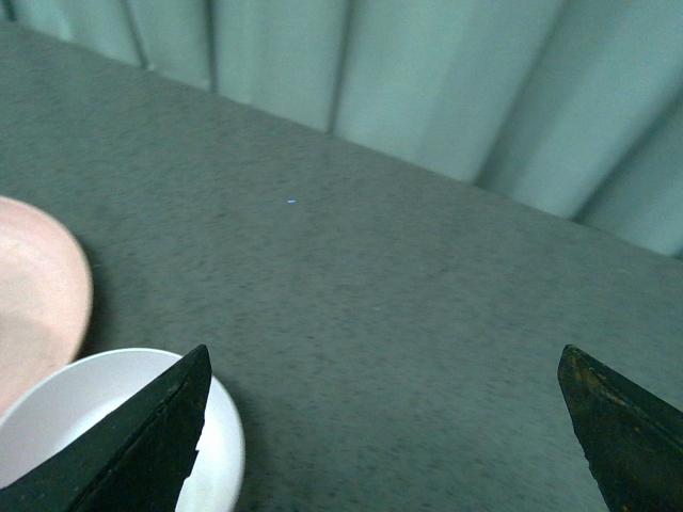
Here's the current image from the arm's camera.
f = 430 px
If I wanted my jaws lined up with the plate seen at [89, 388], how far would I slide sideways, in centimetres? Just the number. Count left as positive.

15.6

How deep is the plate seen at [89, 388] relative to the fingertips, in the gripper's pointing direction, in centimetres? Just the number.

10.0

Would the jaws have to travel up or down in the wrist-cam image to be aimed directly at the plate seen at [89, 388]?

down

